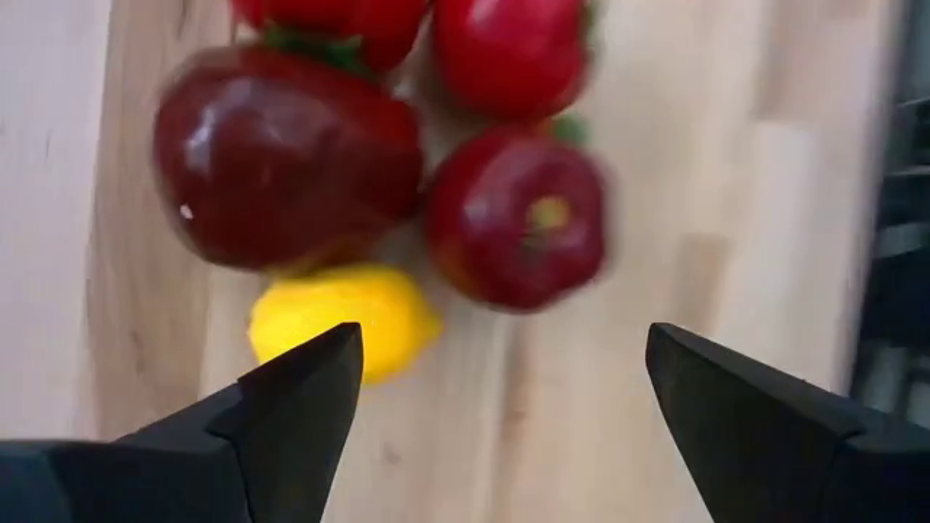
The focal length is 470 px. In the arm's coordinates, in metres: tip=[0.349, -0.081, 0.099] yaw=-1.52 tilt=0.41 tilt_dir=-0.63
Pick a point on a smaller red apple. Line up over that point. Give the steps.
Smaller red apple: at (518, 218)
Going straight down, the gripper lands at: (426, 299)
Error right in the picture: about 0.016 m
Error up in the picture: about 0.032 m
Picture right, in the arm's axes = (cos(yaw), sin(yaw)) = (cos(-1.52), sin(-1.52)) = (0.051, -0.999)
Picture up, in the arm's axes = (-sin(yaw), cos(yaw)) = (0.999, 0.051)
Move = error right * picture right + error up * picture up = 0.016 * (0.051, -0.999) + 0.032 * (0.999, 0.051) = (0.033, -0.014) m
New position = tip + move = (0.349, -0.081) + (0.033, -0.014) = (0.382, -0.095) m
Length of the move = sqrt(0.033^2 + (-0.014)^2) = 0.036 m
Already lined up (within 0.02 m)? 0.036 >= 0.02, so no
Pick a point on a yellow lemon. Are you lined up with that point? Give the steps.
Yellow lemon: at (317, 301)
Going straight down, the gripper lands at: (426, 299)
Error right in the picture: about -0.046 m
Error up in the picture: about 0.005 m
Picture right, in the arm's axes = (cos(yaw), sin(yaw)) = (cos(-1.52), sin(-1.52)) = (0.051, -0.999)
Picture up, in the arm's axes = (-sin(yaw), cos(yaw)) = (0.999, 0.051)
Move = error right * picture right + error up * picture up = -0.046 * (0.051, -0.999) + 0.005 * (0.999, 0.051) = (0.003, 0.046) m
New position = tip + move = (0.349, -0.081) + (0.003, 0.046) = (0.352, -0.035) m
Length of the move = sqrt(0.003^2 + 0.046^2) = 0.046 m
Lined up (within 0.02 m)? 0.046 >= 0.02, so no
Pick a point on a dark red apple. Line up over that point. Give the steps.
Dark red apple: at (284, 153)
Going straight down, the gripper lands at: (426, 299)
Error right in the picture: about -0.053 m
Error up in the picture: about 0.051 m
Picture right, in the arm's axes = (cos(yaw), sin(yaw)) = (cos(-1.52), sin(-1.52)) = (0.051, -0.999)
Picture up, in the arm's axes = (-sin(yaw), cos(yaw)) = (0.999, 0.051)
Move = error right * picture right + error up * picture up = -0.053 * (0.051, -0.999) + 0.051 * (0.999, 0.051) = (0.048, 0.056) m
New position = tip + move = (0.349, -0.081) + (0.048, 0.056) = (0.397, -0.025) m
Length of the move = sqrt(0.048^2 + 0.056^2) = 0.074 m
Already lined up (within 0.02 m)? 0.074 >= 0.02, so no
